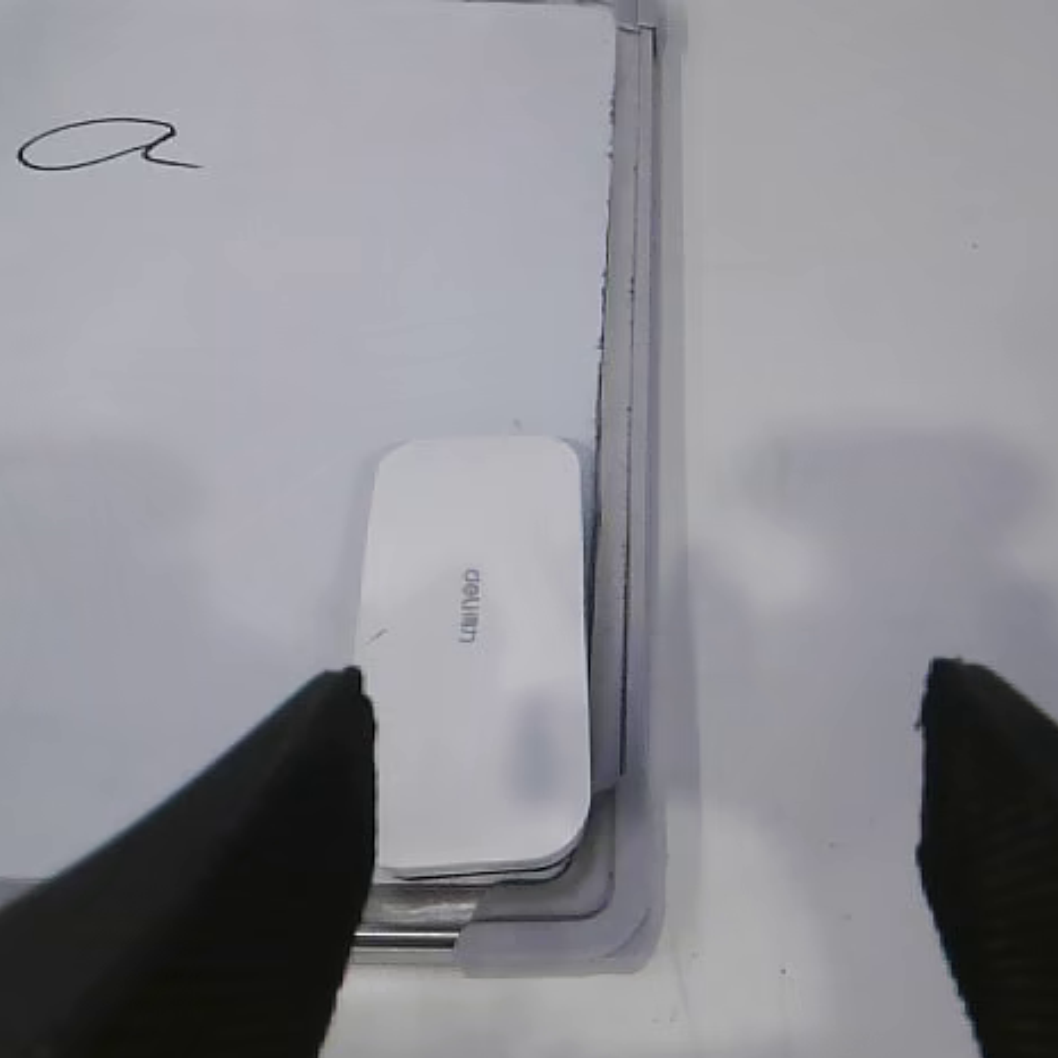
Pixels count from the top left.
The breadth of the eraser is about 60 millimetres.
